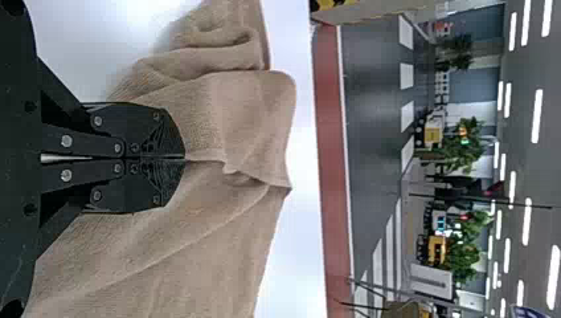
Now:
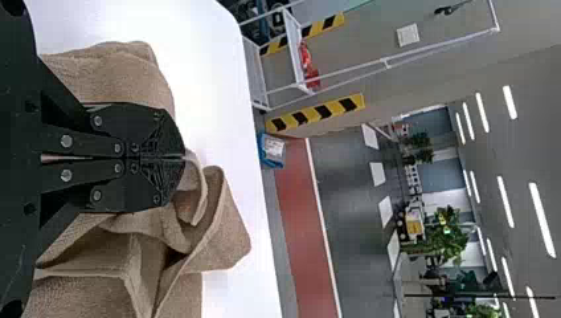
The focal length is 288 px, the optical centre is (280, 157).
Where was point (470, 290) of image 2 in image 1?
[471, 195]
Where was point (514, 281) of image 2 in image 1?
[517, 192]
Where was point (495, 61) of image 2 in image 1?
out of view
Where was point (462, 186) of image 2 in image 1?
[493, 98]
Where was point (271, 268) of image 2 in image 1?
[312, 122]
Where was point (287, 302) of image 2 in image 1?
hidden
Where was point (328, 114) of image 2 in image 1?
out of view
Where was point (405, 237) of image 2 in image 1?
[421, 144]
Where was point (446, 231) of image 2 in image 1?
[464, 141]
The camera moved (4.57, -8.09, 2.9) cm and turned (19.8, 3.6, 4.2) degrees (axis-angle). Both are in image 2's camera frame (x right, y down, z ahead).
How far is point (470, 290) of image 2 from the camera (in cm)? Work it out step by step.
In image 1: (471, 195)
Lens distortion: small
With the camera's turn undone = (471, 195) rotated by (-19.8, -3.6, -4.2) degrees = (470, 286)
Disparity in y = 286 − 290 = -4 px, too small to triangulate
Depth ≈ 529.2 cm
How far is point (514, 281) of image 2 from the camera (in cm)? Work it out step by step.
In image 1: (517, 192)
Lens distortion: small
With the camera's turn undone = (517, 192) rotated by (-19.8, -3.6, -4.2) degrees = (514, 278)
Disparity in y = 278 − 281 = -3 px, too small to triangulate
Depth ≈ 774.6 cm
